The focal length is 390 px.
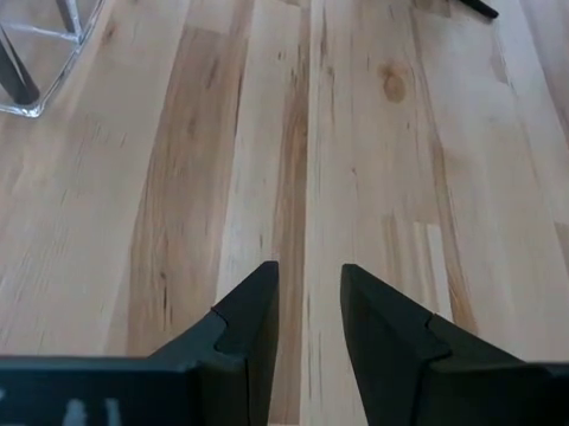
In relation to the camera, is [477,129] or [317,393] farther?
[477,129]

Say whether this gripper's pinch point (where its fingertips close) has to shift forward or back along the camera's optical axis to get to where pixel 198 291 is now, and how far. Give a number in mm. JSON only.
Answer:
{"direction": "forward", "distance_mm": 72}

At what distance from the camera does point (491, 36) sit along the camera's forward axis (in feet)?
1.136

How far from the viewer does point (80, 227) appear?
0.180 meters

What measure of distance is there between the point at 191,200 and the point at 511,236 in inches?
8.06

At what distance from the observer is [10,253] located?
16.7 centimetres

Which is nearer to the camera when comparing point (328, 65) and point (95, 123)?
point (95, 123)

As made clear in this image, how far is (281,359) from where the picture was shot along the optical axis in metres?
0.179

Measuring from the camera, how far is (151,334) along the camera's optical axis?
0.168m

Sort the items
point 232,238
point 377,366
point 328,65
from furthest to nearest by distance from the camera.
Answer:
1. point 328,65
2. point 232,238
3. point 377,366

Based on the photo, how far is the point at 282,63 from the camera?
262mm

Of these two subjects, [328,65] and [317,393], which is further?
[328,65]

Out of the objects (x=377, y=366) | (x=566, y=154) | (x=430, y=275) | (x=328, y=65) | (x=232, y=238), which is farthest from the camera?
(x=566, y=154)

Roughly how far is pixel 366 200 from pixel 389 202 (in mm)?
15

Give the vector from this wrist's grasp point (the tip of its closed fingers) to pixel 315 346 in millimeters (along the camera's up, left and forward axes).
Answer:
(-44, -6, 76)

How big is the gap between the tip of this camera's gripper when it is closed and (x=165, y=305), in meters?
0.094

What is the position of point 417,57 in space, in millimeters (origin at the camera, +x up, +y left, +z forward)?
(123, -105, 304)

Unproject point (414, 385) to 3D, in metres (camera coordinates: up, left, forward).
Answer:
(-0.029, -0.022, 0.063)

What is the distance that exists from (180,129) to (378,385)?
0.180 m

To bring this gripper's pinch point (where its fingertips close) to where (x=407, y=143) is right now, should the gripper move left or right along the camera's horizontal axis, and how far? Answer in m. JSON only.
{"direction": "right", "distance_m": 0.073}

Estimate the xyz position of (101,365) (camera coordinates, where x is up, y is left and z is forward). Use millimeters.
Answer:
(-14, 16, 34)

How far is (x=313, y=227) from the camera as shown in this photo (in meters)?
0.214

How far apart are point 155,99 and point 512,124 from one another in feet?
0.870

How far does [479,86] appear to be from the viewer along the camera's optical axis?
31.0 centimetres

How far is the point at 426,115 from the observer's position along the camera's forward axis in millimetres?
278

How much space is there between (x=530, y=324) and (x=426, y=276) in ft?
0.231

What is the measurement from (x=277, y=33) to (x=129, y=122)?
0.419 feet
